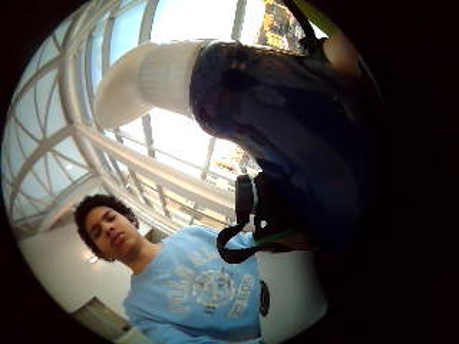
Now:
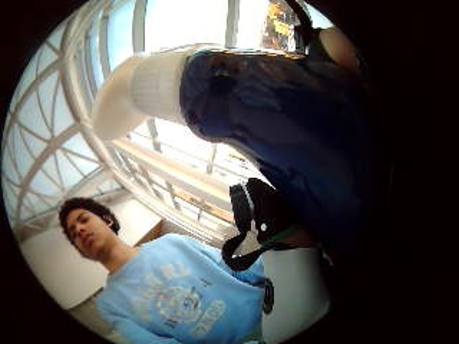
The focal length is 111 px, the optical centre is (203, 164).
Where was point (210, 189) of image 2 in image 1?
[204, 194]
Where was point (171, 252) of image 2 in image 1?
[193, 241]
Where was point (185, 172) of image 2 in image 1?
[181, 178]
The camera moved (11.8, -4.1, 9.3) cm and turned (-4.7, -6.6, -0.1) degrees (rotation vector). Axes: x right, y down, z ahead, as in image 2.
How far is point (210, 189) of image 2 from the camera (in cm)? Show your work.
Match in image 1: (204, 194)
Lens distortion: small
With the camera's turn undone = (204, 194) rotated by (4.7, 6.6, 0.1) degrees = (217, 185)
Parallax in x = 217 - 210 = 7 px, too small to triangulate
Depth by eye: about 136.3 cm
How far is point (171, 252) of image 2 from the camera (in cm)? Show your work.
Match in image 1: (193, 241)
Lens distortion: too large to triangulate
Depth by eye: about 29.1 cm
